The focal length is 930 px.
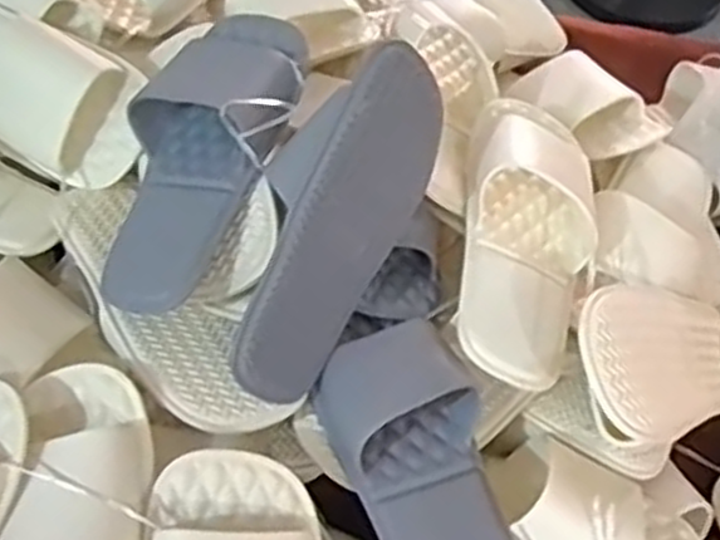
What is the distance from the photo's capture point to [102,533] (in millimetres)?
522

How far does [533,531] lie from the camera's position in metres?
0.592

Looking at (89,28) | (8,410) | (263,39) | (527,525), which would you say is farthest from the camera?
(89,28)

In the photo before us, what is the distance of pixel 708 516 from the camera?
0.676 meters

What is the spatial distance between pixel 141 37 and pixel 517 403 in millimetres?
425

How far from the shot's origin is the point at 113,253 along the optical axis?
2.018 feet

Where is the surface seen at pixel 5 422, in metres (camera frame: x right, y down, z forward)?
(-0.207, 0.089, 0.537)

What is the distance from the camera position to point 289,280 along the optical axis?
575 mm

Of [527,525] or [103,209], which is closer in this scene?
[527,525]

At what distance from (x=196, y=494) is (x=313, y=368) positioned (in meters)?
0.113

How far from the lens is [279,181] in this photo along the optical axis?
1.951 ft

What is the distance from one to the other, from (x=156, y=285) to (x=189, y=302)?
28 mm

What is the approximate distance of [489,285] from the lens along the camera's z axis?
648 mm

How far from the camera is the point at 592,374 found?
0.567 m

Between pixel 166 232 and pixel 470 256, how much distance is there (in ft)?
0.695

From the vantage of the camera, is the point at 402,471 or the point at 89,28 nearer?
the point at 402,471

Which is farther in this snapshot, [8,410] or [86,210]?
[86,210]

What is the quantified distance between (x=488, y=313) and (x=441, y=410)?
73 mm

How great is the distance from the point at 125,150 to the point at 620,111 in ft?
1.446

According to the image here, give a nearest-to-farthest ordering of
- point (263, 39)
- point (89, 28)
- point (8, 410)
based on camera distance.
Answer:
point (8, 410)
point (263, 39)
point (89, 28)

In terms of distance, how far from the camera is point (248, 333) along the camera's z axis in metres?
0.566

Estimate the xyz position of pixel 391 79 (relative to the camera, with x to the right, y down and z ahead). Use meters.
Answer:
(0.020, -0.121, 0.589)

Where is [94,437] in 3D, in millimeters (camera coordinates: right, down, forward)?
(-156, 99, 544)
